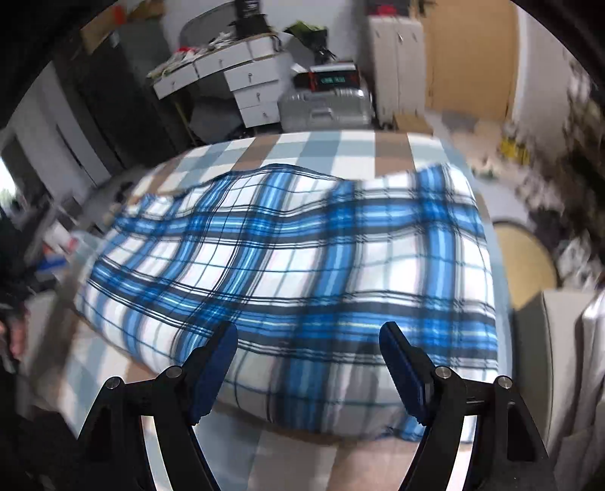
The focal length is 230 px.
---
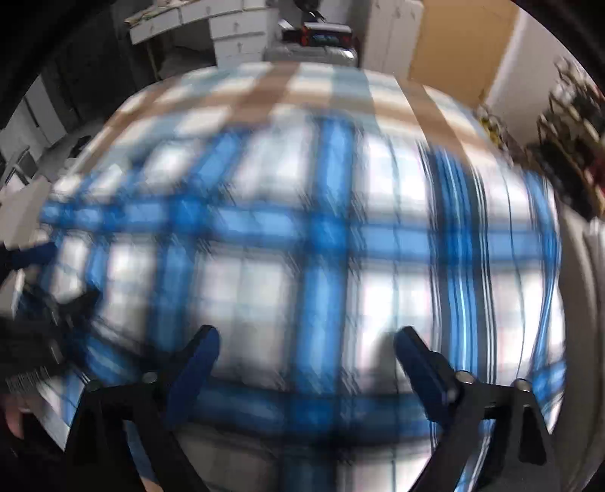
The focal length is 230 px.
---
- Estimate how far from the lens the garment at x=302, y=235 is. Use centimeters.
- about 16.0 centimetres
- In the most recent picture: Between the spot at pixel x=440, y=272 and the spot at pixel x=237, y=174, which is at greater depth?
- the spot at pixel x=237, y=174
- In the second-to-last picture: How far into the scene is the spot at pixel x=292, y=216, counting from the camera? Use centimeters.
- about 26.7 centimetres
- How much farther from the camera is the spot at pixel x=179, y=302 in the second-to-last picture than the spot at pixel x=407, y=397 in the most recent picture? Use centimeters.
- 11.4 centimetres
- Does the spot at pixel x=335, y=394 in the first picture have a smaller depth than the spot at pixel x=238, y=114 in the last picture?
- yep
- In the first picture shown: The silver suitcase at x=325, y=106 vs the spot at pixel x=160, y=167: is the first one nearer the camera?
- nope
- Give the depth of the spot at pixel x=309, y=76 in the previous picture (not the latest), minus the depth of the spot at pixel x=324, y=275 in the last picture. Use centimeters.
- 68.1 centimetres
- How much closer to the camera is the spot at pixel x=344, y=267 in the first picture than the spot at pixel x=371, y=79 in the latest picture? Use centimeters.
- 9.3 centimetres
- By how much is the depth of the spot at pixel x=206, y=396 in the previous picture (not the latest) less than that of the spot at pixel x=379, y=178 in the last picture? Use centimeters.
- 12.0 centimetres
